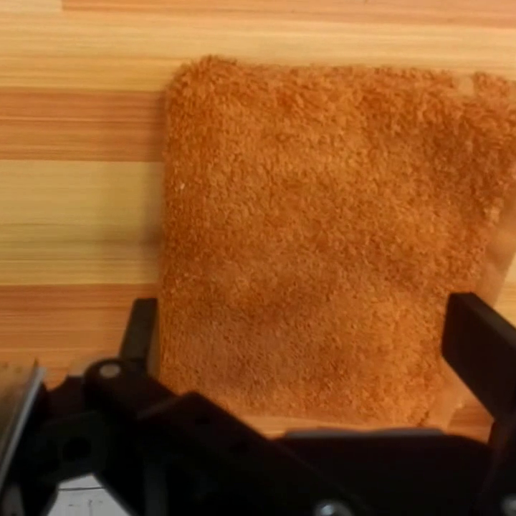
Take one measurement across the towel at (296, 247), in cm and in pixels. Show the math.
True size ≈ 15.6 cm
Edge pixels: (159, 239), (511, 260)
Size in pixels = √((511 - 159)² + (260 - 239)²) = 353 px
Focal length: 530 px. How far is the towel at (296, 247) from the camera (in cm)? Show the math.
Distance from the camera = focal length × true size / size in pixels = 530 × 15.6 / 353 = 23.4 cm
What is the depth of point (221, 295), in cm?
24.4
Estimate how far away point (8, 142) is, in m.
0.231
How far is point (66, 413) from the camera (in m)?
0.109
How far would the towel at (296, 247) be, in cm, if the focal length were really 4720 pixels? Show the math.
Distance from the camera = focal length × true size / size in pixels = 4720 × 15.6 / 353 = 208.6 cm
